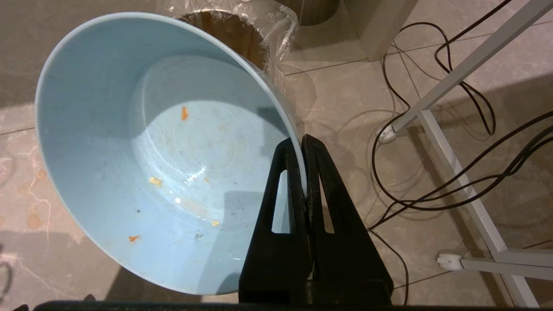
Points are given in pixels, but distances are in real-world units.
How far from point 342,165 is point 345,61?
319 mm

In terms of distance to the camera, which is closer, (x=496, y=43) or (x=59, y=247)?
(x=496, y=43)

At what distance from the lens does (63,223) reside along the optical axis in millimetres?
651

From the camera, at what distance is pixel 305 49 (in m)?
0.818

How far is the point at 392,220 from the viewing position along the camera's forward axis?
0.692m

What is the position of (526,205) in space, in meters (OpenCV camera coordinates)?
(0.655, 0.128, 0.727)

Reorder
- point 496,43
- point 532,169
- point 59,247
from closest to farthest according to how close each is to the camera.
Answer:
point 496,43
point 59,247
point 532,169

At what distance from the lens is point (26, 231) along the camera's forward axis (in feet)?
2.113

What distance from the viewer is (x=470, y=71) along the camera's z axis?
0.453 meters

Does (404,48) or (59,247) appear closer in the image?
(59,247)

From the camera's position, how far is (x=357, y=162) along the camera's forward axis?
0.724m

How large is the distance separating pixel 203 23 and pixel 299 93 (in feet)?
1.131

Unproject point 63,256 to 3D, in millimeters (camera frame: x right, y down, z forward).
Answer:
(-487, 227, 631)

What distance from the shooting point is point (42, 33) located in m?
0.823

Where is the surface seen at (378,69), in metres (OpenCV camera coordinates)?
(0.296, -0.256, 0.811)

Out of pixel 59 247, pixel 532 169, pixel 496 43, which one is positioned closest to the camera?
pixel 496 43

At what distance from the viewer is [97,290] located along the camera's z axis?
609 millimetres

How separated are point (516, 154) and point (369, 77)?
46.1 cm

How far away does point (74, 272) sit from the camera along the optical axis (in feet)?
2.040

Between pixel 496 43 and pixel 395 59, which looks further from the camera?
pixel 395 59

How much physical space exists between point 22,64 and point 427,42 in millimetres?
1188

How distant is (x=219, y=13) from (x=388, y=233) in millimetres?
608

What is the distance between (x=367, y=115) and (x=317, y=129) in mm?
145
